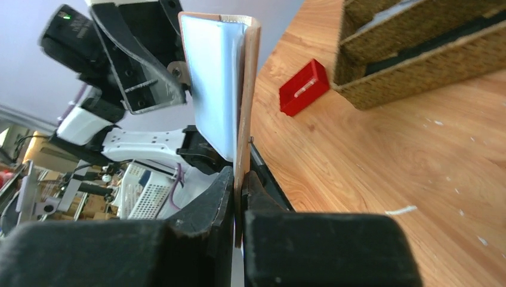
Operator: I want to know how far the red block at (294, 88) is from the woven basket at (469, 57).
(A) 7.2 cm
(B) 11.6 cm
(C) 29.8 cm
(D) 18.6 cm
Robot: (C)
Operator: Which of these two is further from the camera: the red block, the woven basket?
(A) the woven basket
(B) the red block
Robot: (B)
